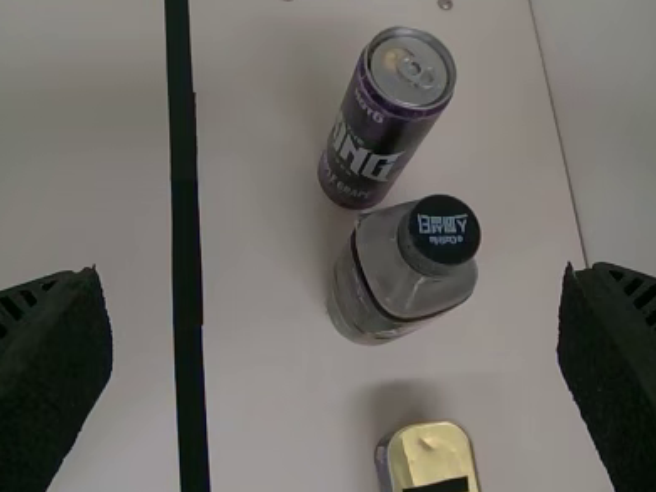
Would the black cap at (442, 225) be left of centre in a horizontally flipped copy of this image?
Yes.
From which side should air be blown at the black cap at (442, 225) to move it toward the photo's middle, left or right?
Right.
